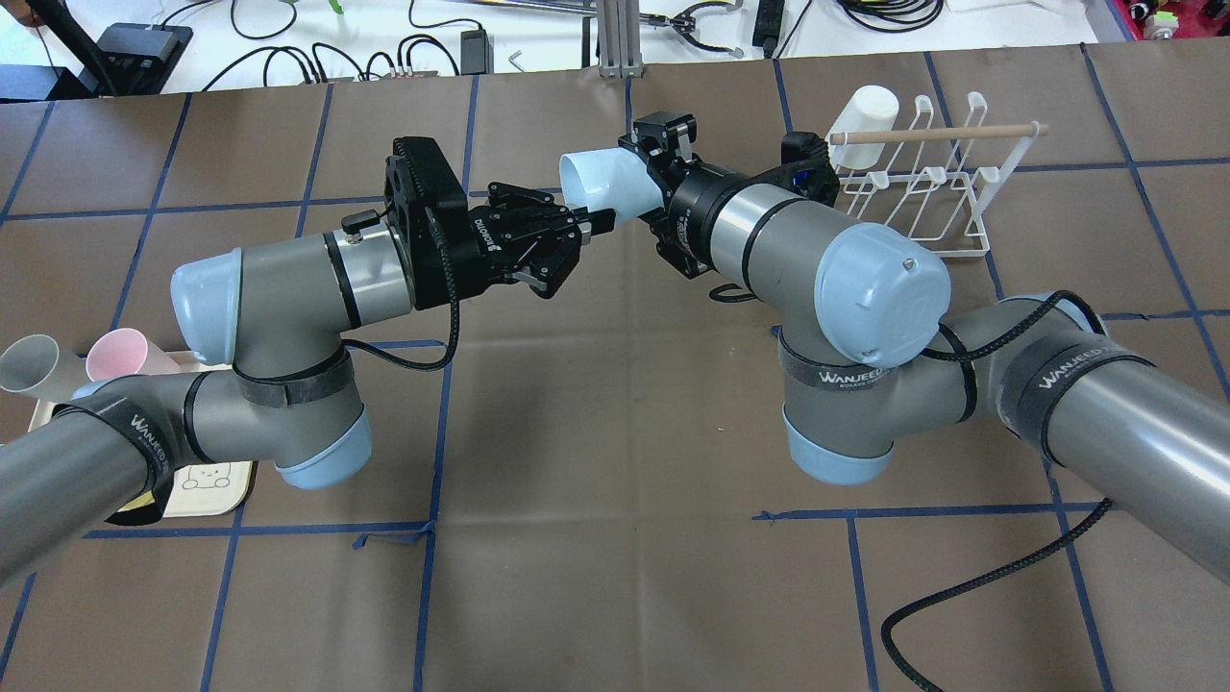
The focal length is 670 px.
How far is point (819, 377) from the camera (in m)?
0.431
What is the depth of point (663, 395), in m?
0.845
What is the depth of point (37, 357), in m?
0.863
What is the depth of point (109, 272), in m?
0.982
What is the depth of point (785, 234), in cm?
42.2
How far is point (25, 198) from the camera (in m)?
1.040
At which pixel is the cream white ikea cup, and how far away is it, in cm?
(872, 108), 81.7 cm
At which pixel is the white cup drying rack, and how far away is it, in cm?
(971, 204), 92.6 cm
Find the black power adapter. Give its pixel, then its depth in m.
(768, 19), 1.191 m
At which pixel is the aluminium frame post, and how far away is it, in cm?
(621, 58), 103.6 cm
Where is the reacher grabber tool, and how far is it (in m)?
(682, 19), 1.216 m
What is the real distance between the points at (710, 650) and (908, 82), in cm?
87.2
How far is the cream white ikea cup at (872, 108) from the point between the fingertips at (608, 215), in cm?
42.5
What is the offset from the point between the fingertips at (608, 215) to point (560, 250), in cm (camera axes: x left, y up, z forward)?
3.8, -3.8, -5.4
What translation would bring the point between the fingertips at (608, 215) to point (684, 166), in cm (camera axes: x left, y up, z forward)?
-6.1, 2.6, -6.6
